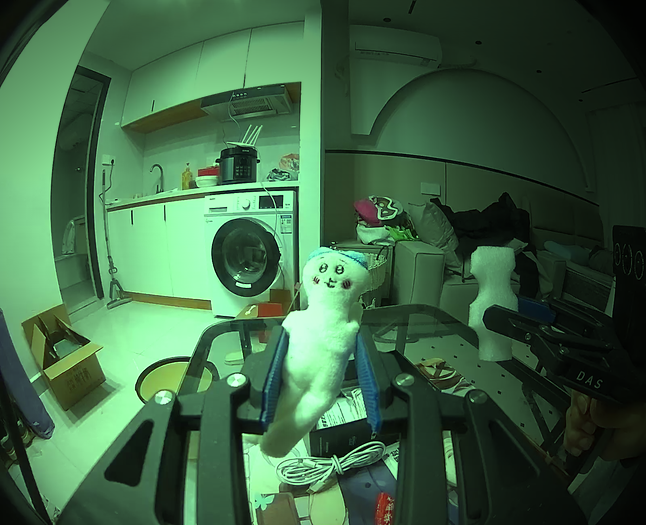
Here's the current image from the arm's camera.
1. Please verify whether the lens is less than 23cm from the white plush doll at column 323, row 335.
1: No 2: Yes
2
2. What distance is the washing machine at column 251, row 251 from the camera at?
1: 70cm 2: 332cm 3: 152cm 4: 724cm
3
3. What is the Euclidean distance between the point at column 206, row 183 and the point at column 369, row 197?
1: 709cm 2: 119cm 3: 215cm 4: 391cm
2
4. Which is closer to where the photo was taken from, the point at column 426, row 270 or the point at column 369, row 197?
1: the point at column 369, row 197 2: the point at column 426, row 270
2
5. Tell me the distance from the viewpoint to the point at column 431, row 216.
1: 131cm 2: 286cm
1
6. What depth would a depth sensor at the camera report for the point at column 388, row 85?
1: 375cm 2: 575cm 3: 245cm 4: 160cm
4
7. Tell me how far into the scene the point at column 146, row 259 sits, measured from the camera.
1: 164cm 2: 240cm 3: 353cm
1
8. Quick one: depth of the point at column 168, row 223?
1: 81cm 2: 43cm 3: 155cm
3
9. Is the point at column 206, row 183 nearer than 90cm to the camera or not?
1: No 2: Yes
1
